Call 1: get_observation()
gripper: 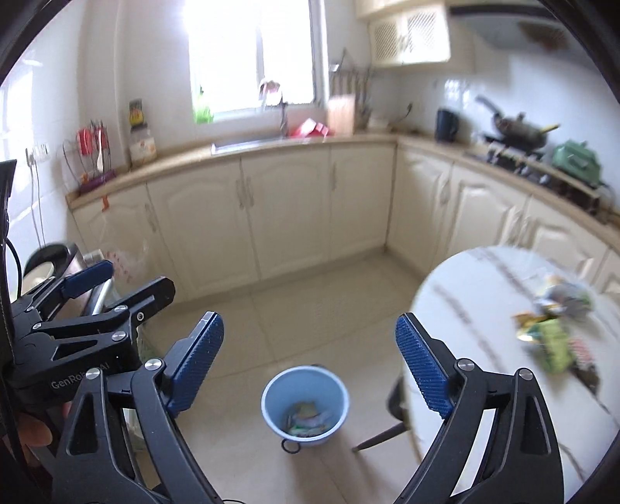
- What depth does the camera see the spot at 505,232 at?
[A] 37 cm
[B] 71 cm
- [B] 71 cm
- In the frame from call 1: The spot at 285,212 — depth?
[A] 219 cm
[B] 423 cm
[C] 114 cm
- [C] 114 cm
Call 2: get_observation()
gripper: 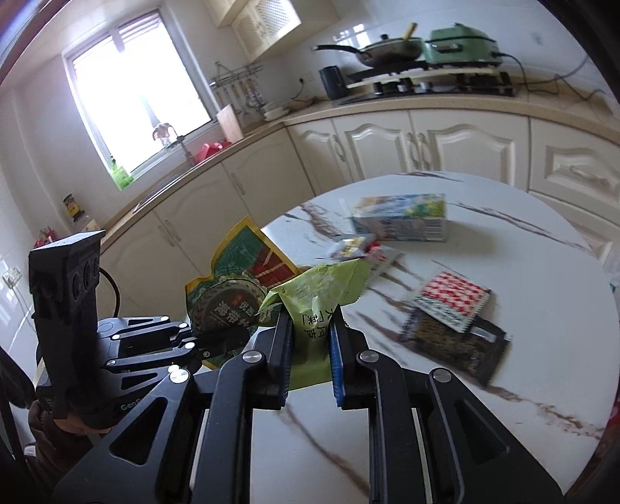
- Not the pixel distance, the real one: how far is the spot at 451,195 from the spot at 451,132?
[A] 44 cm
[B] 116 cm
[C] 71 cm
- [A] 44 cm
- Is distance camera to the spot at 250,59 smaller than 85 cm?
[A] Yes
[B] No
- [B] No
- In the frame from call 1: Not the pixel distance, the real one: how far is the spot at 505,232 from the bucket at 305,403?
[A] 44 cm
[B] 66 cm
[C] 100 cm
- [C] 100 cm
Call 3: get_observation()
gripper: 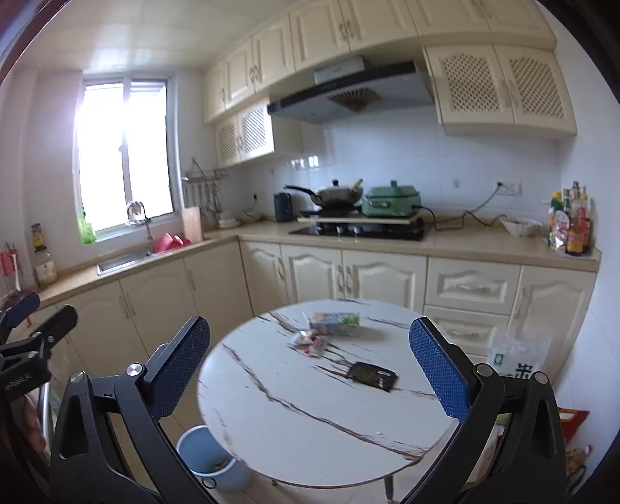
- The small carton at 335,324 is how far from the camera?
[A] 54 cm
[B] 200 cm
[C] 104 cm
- [A] 54 cm
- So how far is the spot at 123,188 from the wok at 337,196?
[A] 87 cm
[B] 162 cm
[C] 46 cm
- [B] 162 cm
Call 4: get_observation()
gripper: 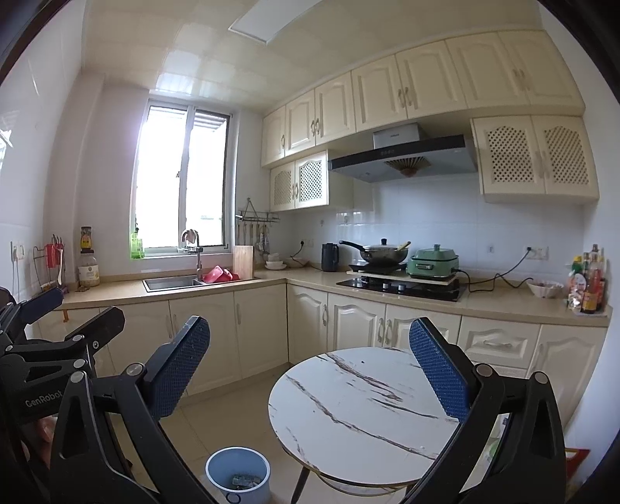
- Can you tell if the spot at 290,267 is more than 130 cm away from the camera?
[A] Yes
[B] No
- [A] Yes
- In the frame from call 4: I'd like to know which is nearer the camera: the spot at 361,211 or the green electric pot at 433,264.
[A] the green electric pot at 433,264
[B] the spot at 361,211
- [A] the green electric pot at 433,264
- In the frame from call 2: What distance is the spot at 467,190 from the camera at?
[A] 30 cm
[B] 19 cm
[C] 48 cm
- [A] 30 cm
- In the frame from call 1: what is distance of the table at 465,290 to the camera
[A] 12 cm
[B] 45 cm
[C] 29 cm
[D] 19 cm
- [C] 29 cm
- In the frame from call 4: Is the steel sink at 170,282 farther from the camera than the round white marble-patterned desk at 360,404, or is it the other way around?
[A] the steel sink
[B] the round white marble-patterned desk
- [A] the steel sink
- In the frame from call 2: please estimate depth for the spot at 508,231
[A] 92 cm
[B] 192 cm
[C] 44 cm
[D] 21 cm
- [D] 21 cm
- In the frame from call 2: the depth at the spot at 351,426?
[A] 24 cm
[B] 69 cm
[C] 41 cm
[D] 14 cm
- [D] 14 cm
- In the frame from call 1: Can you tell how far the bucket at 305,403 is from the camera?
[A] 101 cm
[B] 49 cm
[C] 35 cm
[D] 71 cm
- [D] 71 cm
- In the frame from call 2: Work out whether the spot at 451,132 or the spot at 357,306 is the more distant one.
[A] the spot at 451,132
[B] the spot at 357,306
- [A] the spot at 451,132
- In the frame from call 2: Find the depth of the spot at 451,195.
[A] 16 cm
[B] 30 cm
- [B] 30 cm
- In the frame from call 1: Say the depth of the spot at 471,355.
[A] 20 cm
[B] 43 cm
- [A] 20 cm
